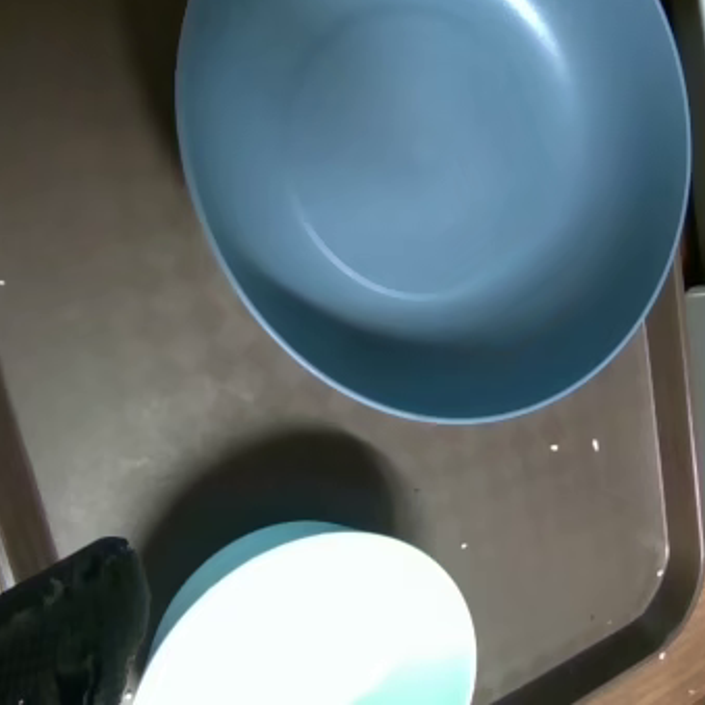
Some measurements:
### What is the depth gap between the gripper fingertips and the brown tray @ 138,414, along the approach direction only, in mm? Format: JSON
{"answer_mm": 125}

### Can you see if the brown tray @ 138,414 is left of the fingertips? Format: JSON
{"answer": true}

